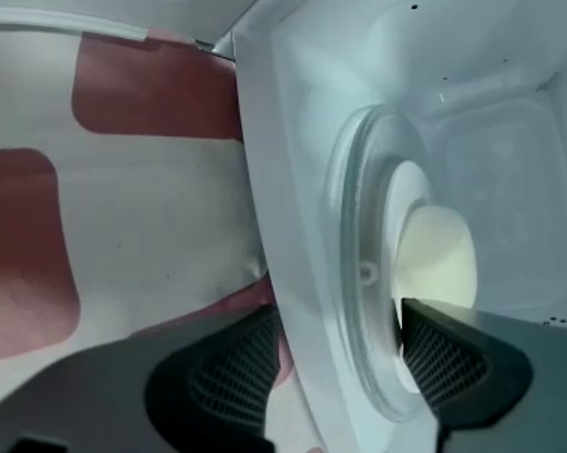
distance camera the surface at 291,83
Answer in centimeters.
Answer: 8 cm
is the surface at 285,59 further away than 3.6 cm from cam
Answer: yep
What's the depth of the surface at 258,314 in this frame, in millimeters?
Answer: 91 mm
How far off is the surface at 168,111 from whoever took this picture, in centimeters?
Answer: 9 cm
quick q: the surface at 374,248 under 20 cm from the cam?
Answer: yep
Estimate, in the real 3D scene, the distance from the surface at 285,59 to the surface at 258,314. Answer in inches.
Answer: 4 in
